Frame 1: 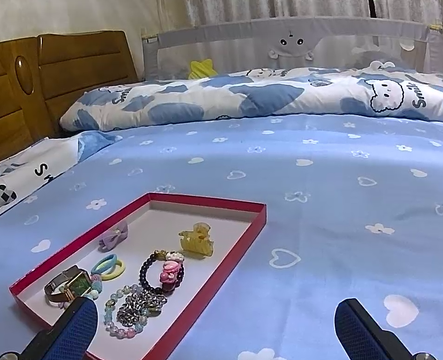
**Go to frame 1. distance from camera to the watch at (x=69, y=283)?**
Around 0.266m.

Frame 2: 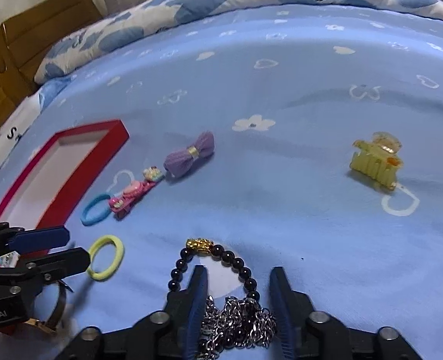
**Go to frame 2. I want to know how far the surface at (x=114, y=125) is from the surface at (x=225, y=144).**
It's about 0.145m.

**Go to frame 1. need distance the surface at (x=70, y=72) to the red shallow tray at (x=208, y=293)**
Looks like 1.417m.

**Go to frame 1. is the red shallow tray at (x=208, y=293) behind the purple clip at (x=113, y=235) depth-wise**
nope

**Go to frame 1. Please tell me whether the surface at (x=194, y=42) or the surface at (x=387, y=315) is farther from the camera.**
The surface at (x=194, y=42) is further.

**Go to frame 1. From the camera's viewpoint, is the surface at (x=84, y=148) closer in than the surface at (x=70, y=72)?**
yep

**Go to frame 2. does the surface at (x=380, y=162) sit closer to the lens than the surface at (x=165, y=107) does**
yep

